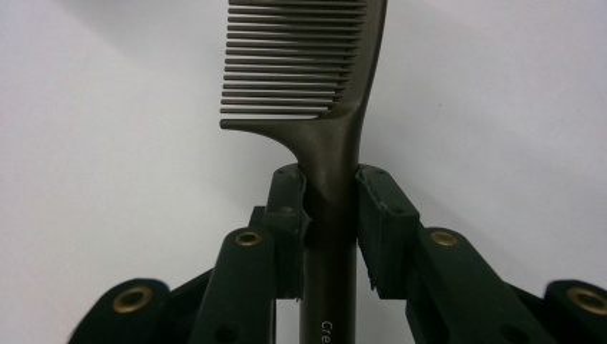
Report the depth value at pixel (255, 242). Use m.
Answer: About 0.067 m.
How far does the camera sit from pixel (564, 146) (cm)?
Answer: About 15.7 cm.
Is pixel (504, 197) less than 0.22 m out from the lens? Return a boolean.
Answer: True
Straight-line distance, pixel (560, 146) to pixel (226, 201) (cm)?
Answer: About 17.2 cm.
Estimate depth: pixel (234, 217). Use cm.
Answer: About 15.8 cm.
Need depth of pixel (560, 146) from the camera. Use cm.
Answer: About 15.7 cm.
